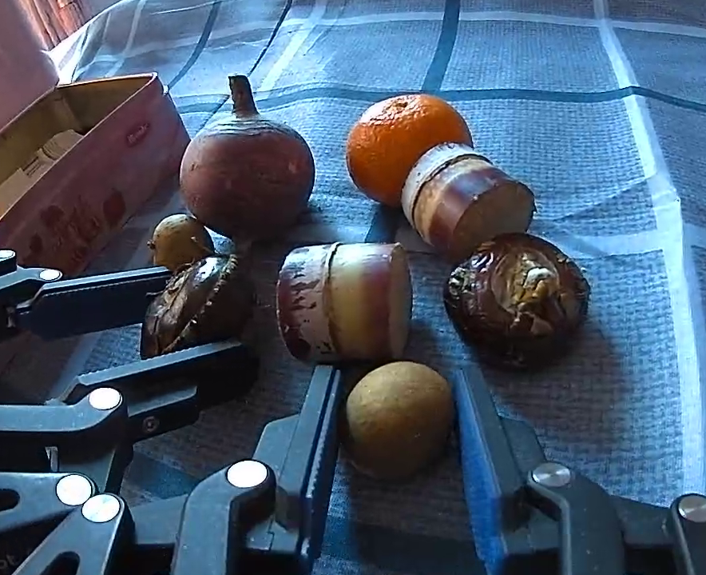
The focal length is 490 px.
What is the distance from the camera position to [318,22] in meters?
0.321

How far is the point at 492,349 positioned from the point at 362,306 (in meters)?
0.036

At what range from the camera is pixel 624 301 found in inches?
5.14

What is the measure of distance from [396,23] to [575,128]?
16.7 centimetres

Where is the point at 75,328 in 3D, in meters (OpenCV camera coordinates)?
(-0.091, 0.015, 0.142)

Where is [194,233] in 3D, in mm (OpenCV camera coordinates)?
(-57, -19, 170)

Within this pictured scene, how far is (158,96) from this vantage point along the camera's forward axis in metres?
0.222

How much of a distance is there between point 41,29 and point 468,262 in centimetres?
112.2

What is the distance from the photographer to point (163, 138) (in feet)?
0.764

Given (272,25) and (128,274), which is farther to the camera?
(272,25)

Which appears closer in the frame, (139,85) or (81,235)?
(81,235)

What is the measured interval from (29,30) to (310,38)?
32.9 centimetres

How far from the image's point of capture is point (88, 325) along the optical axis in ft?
0.475

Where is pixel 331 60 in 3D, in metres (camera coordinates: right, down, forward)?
(-0.015, -0.138, 0.278)

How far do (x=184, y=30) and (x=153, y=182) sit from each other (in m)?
0.224

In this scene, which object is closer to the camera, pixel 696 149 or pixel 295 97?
pixel 696 149

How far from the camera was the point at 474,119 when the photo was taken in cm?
21.1

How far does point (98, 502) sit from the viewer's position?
2.81 inches

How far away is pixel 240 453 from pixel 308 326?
1.70 inches

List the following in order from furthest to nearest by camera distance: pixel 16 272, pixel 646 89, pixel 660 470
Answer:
pixel 646 89 → pixel 16 272 → pixel 660 470

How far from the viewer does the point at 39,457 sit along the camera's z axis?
85mm

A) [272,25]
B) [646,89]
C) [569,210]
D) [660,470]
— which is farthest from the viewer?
[272,25]

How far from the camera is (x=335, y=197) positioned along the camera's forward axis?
19.7cm
